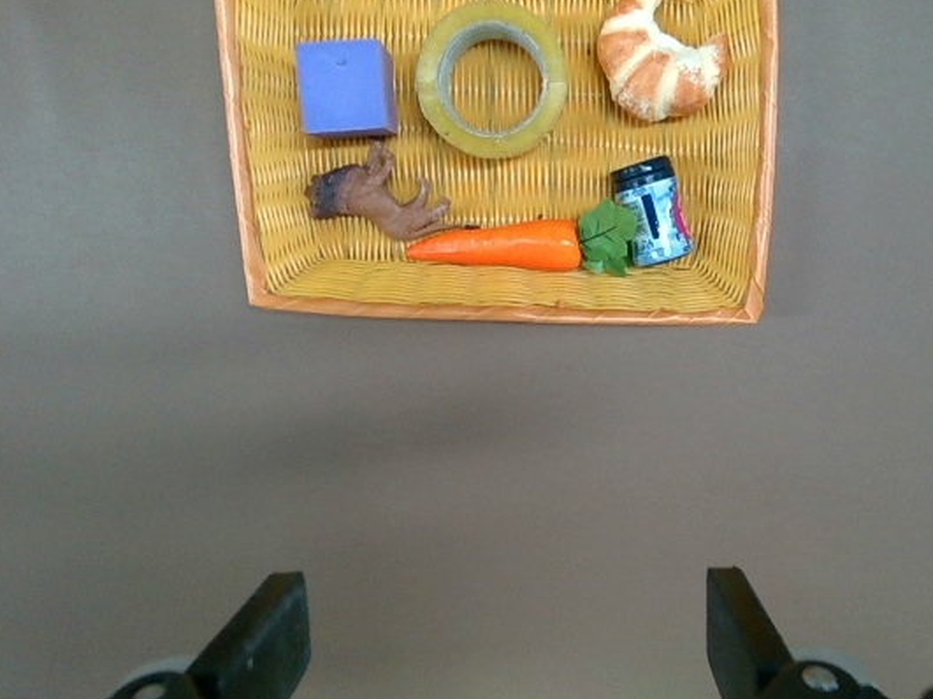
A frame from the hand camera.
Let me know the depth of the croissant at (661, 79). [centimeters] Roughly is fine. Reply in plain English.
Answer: Seen from the camera, the croissant at (661, 79) lies at a depth of 50 cm.
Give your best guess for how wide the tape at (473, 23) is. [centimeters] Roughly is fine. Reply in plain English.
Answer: To fit around the tape at (473, 23), the fingers should spread 11 cm.
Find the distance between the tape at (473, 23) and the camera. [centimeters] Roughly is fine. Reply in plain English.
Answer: The z-distance from the camera to the tape at (473, 23) is 49 cm.
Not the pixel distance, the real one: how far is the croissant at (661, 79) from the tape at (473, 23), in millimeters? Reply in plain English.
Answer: Between the croissant at (661, 79) and the tape at (473, 23), the distance is 142 mm.
